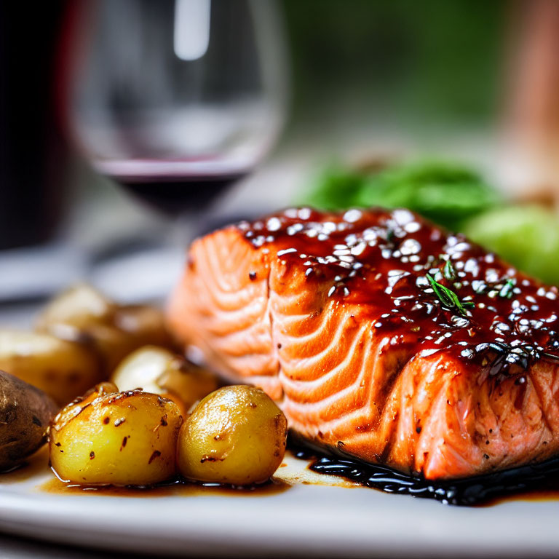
In camera coordinates, the green herb garnish near (449, 297) has a depth of 32.9 centimetres.
Measured from the camera, the red wine in glass is 46.4 centimetres away.
The photo places the surface at (487, 308) at a depth of 32.9 centimetres.
The camera's distance to the surface at (485, 374) comes out to 30.6 centimetres.
Between the surface at (98, 29) and the surface at (303, 406), the lens is nearest to the surface at (303, 406).
In the real scene, the red wine in glass near (173, 181) and the green herb garnish near (449, 297) are separated by 16.8 centimetres, point to point.
A straight line from the surface at (485, 374) to the surface at (303, 406) would be 5.8 centimetres long.
